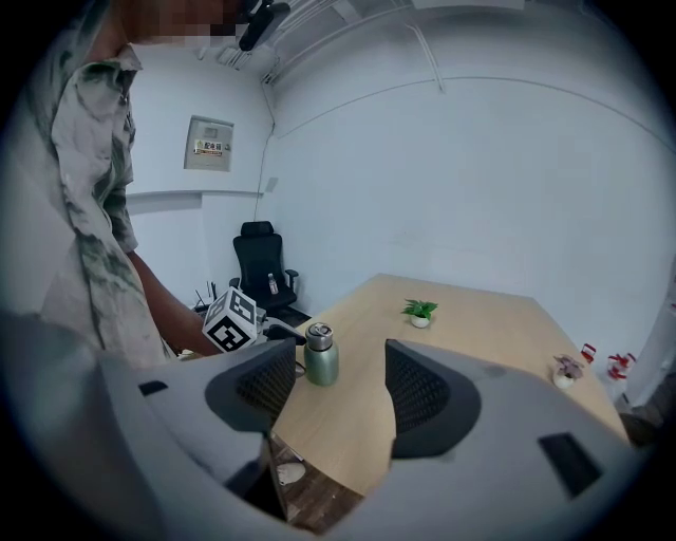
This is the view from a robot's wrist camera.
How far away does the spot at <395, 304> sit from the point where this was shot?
That's 0.72 m.
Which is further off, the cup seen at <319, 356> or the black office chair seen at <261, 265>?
The black office chair, it's more distant.
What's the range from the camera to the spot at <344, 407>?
About 0.28 m.
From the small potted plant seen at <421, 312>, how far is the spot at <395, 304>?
About 0.21 m.
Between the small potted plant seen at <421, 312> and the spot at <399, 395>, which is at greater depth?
That's the small potted plant seen at <421, 312>.
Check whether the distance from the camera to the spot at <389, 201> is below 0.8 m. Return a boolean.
false
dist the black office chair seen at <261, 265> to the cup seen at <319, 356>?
1.79 m
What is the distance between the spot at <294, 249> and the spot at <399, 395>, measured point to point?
That's roughly 1.88 m.
